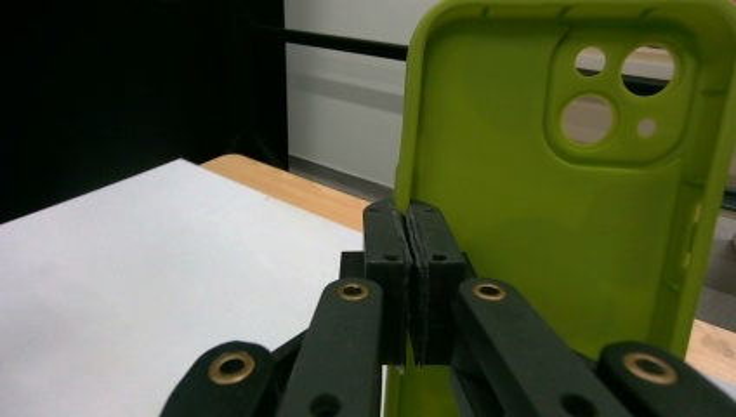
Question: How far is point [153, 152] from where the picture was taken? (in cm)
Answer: 136.8 centimetres.

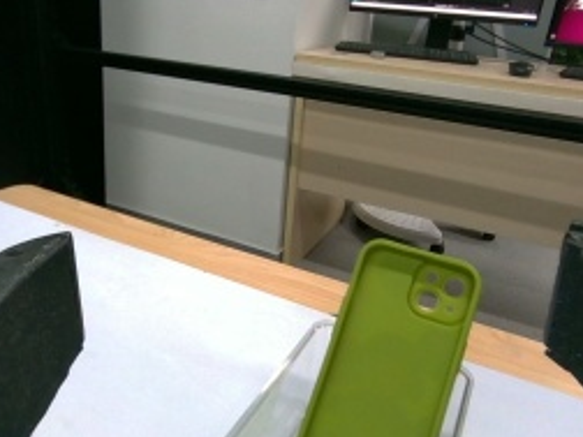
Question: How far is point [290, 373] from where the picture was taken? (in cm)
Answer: 29.8 centimetres.

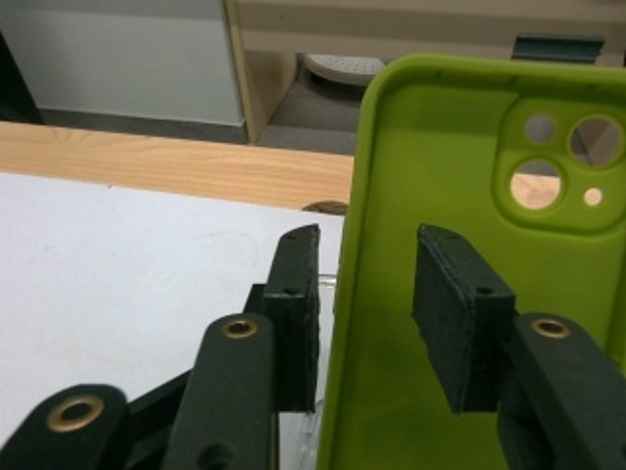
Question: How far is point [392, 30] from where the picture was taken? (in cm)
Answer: 114.3 centimetres.

